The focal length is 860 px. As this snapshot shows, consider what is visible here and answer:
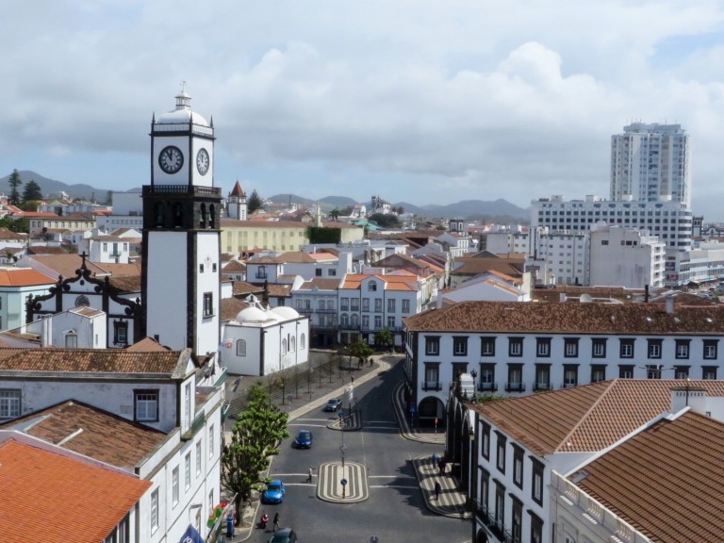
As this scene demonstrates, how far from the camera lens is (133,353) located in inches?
981

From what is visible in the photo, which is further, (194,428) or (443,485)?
(443,485)

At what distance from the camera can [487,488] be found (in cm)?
3149

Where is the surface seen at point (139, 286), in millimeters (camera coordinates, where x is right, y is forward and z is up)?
(-15979, 60941, -1050)

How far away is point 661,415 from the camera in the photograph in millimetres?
24483

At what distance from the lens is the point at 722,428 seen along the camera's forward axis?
22.2m

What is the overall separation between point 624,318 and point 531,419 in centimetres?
2697

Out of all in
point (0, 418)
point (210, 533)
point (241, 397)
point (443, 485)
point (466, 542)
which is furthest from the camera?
point (241, 397)

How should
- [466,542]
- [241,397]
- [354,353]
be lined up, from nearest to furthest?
[466,542]
[241,397]
[354,353]

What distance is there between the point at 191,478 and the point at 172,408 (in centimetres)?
333

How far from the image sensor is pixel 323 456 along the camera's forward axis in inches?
1800

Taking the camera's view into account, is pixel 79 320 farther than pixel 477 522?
Yes

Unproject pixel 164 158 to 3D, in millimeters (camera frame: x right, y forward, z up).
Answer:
(-11083, 47754, 6320)

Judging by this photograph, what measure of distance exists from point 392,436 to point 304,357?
2380 cm

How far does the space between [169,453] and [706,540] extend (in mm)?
13012

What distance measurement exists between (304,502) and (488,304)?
71.5 feet

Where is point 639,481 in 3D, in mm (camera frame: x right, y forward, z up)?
(6853, 21330, -5182)

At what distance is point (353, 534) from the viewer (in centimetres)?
3419

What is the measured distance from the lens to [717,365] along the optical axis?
170ft

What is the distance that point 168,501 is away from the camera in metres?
22.5

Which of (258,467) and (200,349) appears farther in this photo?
(200,349)

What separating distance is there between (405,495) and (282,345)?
30626mm

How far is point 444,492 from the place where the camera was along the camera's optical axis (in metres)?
40.2
